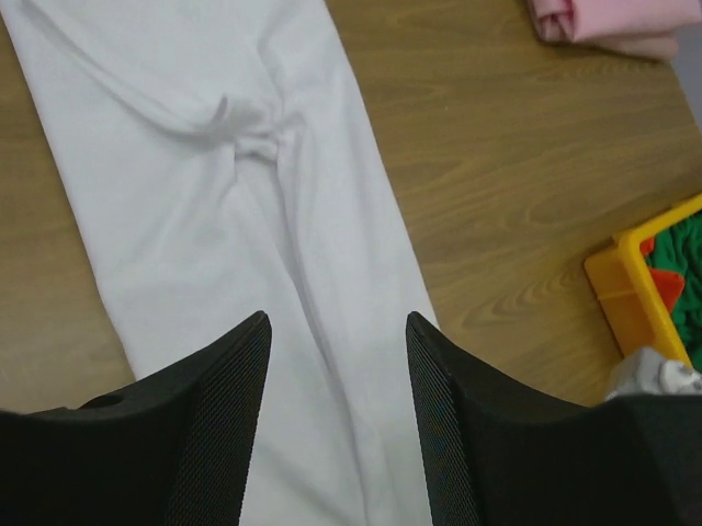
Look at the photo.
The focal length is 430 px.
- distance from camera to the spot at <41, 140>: 10.1 in.
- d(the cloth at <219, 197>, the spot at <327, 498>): 8.4 in.
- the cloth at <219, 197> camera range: 11.5 in.
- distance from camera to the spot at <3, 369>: 8.9 in.
